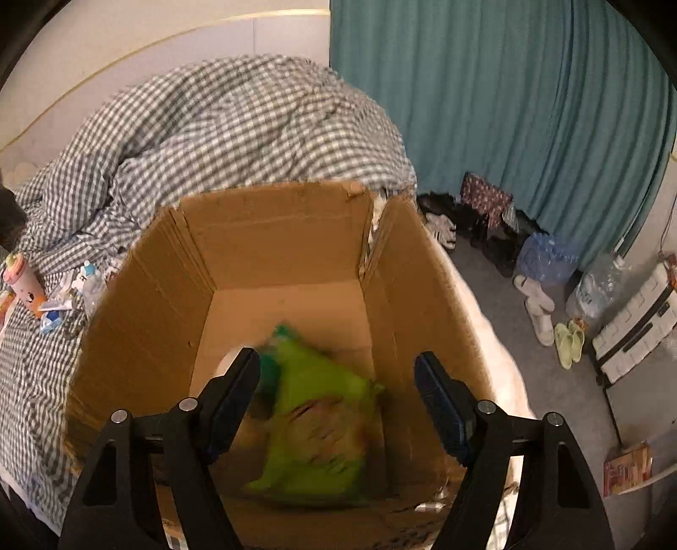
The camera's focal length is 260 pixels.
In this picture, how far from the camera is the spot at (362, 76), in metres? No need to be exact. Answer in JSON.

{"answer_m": 0.99}

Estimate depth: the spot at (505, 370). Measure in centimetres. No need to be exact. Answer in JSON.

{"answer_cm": 25}

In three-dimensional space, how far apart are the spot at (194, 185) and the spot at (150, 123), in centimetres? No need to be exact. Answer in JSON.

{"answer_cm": 17}

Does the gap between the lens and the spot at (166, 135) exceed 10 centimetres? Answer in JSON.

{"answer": true}

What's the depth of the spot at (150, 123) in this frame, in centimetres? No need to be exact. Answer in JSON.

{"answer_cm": 30}

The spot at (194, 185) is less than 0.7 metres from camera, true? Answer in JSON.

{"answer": true}

